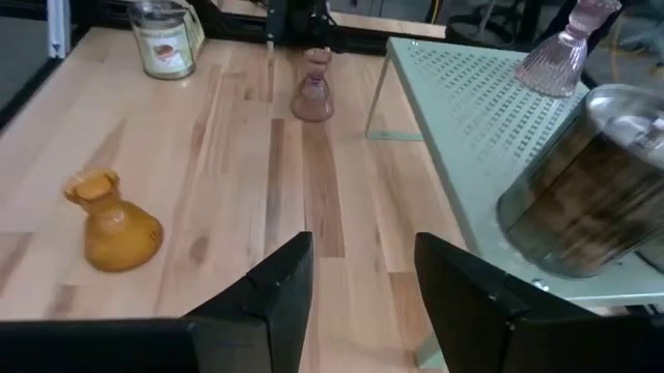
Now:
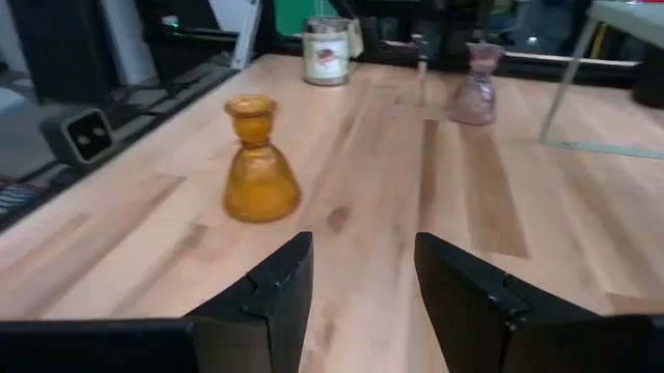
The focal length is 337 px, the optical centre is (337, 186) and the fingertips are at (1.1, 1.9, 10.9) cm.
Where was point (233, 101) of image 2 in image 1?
[75, 184]
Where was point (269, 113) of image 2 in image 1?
[114, 189]
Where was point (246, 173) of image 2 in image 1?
[102, 231]
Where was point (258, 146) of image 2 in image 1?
[108, 207]
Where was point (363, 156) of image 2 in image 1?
[217, 175]
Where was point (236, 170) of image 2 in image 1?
[91, 231]
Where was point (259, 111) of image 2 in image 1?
[101, 194]
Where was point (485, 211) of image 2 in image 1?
[317, 219]
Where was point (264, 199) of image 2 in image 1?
[125, 247]
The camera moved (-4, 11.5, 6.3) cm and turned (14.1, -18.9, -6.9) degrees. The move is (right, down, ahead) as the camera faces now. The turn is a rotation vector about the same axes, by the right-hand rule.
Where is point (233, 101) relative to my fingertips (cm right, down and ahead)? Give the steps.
In image 1: (75, 184)
Lens distortion: small
Without the rotation = (75, 184) rotated by (-14.1, 18.9, 6.9) degrees = (216, 241)
Parallax in y = 241 - 101 = 140 px
Pixels from centre = 241 - 186 = 55 px
Depth = (focal length × move down - pixels from centre × move ahead) / parallax = (337 × 11.5 - 55 × 6.3) / 140 = (3875.5 - 346.5) / 140 = 3529 / 140 = 25.2 cm
Right of the camera = (x - centre x) × depth / focal length = (233 - 337) × 25.2 / 337 = -7.8 cm
Down from the camera = (y - centre y) × depth / focal length = (101 - 186) × 25.2 / 337 = -6.4 cm
From the fingertips = (right, down, depth) - fingertips = (-7.8, -6.4, 25.2) - (1.1, 1.9, 10.9) = (-8.9, -8.3, 14.3) cm
Between the fingers? no
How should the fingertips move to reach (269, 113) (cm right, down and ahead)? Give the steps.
In image 1: (114, 189)
Lens distortion: small
Without the rotation = (114, 189) rotated by (-14.1, 18.9, 6.9) degrees = (243, 250)
Parallax in y = 250 - 113 = 137 px
Pixels from centre = 250 - 186 = 64 px
Depth = (focal length × move down - pixels from centre × move ahead) / parallax = (337 × 11.5 - 64 × 6.3) / 137 = (3875.5 - 403.2) / 137 = 3472.3 / 137 = 25.3 cm
Right of the camera = (x - centre x) × depth / focal length = (269 - 337) × 25.3 / 337 = -5.1 cm
Down from the camera = (y - centre y) × depth / focal length = (113 - 186) × 25.3 / 337 = -5.5 cm
From the fingertips = (right, down, depth) - fingertips = (-5.1, -5.5, 25.3) - (1.1, 1.9, 10.9) = (-6.2, -7.4, 14.4) cm
Between the fingers? no
